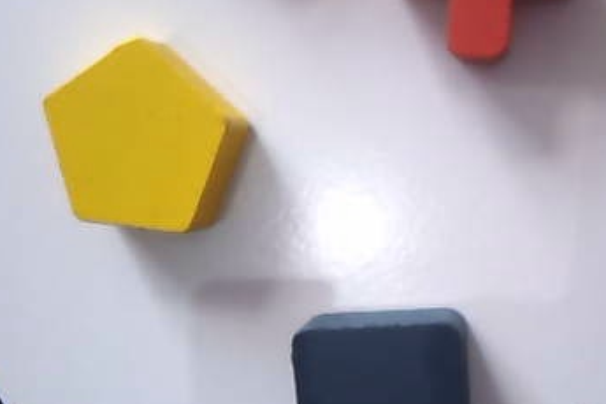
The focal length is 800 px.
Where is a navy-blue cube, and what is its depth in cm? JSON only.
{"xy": [380, 375], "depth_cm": 16.7}
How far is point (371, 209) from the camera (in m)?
0.18
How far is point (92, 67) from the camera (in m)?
0.16
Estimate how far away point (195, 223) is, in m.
0.17
